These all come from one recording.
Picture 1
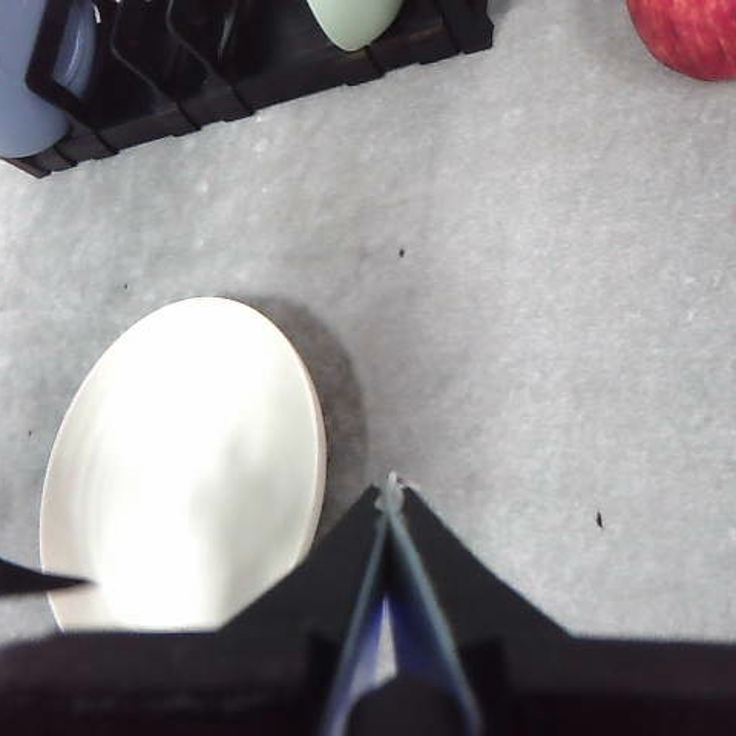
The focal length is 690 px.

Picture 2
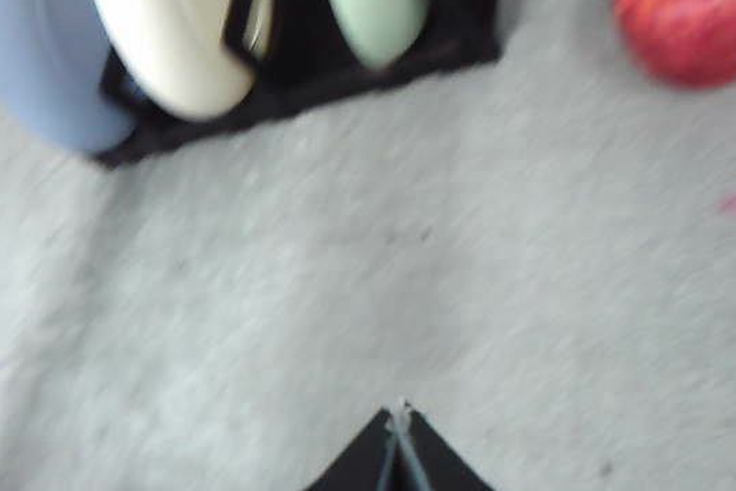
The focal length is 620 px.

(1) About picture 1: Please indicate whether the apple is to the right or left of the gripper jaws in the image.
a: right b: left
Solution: a
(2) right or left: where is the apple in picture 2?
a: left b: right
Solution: b
